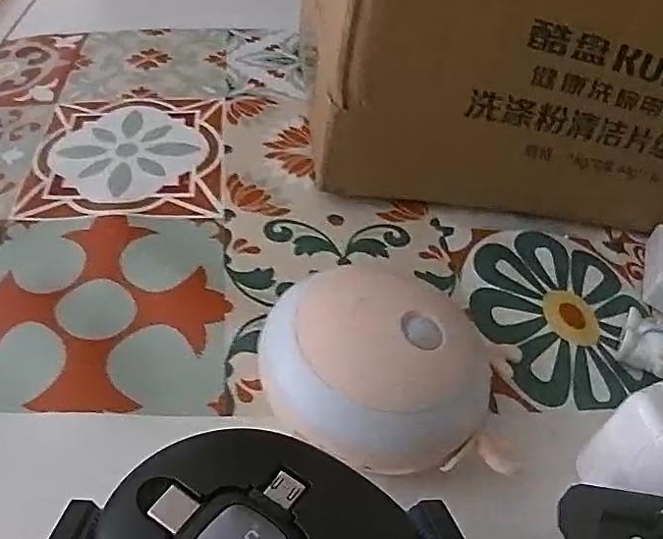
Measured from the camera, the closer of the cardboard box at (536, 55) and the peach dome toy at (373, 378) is the peach dome toy.
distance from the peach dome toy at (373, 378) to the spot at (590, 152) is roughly 150 mm
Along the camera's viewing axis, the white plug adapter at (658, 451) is 146 mm out.
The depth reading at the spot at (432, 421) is 157 mm.
